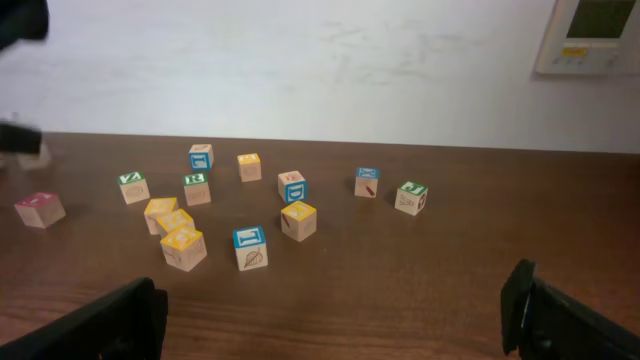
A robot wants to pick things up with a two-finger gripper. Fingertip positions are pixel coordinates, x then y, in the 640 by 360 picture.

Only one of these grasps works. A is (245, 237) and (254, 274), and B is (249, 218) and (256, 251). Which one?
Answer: A

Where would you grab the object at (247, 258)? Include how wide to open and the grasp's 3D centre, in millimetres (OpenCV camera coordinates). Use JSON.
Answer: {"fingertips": [[225, 260], [274, 249]], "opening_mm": 52, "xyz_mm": [-70, 80, 342]}

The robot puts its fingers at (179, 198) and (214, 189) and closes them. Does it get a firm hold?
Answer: Yes

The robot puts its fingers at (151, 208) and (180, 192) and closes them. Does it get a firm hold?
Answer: No

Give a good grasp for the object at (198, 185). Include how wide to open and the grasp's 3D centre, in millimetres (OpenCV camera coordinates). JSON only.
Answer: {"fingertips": [[178, 203], [215, 187]], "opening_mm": 57, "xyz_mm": [-162, 22, 441]}

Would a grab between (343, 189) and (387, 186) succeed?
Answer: Yes

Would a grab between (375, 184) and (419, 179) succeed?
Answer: No

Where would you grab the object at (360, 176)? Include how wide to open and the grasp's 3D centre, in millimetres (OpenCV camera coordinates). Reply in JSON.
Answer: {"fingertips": [[341, 191], [388, 184]], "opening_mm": 73, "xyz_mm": [69, 13, 464]}

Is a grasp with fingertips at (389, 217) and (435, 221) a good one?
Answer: No

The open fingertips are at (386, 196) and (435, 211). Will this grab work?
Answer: Yes

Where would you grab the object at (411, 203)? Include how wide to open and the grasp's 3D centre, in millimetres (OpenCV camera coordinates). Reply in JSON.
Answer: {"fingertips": [[383, 194], [439, 214]], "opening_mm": 78, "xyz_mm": [123, 33, 431]}

